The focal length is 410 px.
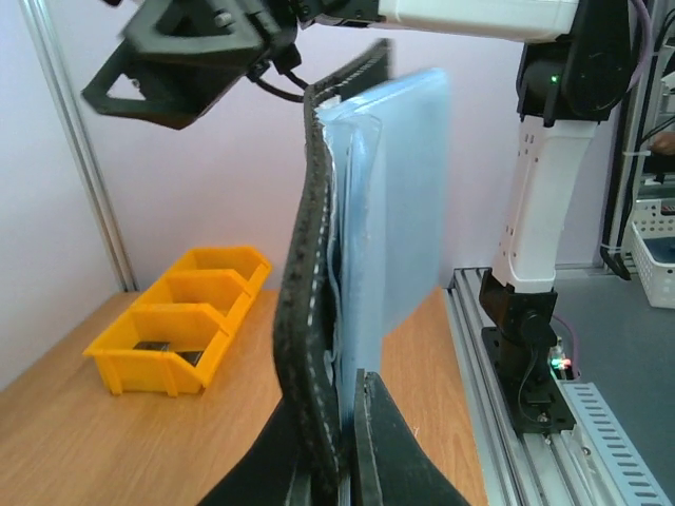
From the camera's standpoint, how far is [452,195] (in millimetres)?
784

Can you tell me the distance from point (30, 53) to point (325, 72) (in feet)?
1.697

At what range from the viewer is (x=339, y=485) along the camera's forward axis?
6.5 cm

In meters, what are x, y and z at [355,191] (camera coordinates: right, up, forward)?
(0.004, 0.012, 0.084)

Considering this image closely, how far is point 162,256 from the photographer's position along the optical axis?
911mm

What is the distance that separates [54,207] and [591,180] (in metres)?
0.980

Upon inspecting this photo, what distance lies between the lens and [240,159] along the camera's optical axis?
80.6cm

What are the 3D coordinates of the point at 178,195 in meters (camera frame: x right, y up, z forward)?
(-0.320, 0.112, 0.847)

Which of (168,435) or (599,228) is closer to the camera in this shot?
(168,435)

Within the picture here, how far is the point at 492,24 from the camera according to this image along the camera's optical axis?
363 millimetres

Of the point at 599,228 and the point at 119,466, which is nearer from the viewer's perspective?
the point at 119,466

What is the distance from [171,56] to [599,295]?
758mm

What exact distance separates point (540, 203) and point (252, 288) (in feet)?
1.698

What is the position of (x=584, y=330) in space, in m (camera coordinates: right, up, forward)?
(0.387, -0.124, 0.632)

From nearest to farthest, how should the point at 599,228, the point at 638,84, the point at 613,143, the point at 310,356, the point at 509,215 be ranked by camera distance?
the point at 310,356
the point at 509,215
the point at 638,84
the point at 613,143
the point at 599,228

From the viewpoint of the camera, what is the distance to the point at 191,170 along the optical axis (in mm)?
821

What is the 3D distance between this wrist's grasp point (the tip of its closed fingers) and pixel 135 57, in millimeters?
278

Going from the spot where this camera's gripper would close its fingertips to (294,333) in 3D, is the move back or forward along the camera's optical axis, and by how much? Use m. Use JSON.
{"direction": "back", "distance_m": 0.036}

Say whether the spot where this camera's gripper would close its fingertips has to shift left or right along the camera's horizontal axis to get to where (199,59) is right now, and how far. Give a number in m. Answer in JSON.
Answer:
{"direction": "left", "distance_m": 0.080}

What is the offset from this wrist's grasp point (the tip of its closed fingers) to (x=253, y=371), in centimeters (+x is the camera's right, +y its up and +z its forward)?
(-12.2, -15.0, 52.7)

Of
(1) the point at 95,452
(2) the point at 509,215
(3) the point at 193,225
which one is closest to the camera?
(2) the point at 509,215

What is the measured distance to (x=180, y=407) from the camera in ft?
1.859

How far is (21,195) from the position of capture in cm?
68.9

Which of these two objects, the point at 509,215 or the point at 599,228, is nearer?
the point at 509,215

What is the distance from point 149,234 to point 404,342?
592mm

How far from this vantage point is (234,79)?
286 millimetres

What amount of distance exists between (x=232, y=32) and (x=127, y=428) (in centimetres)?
51.5
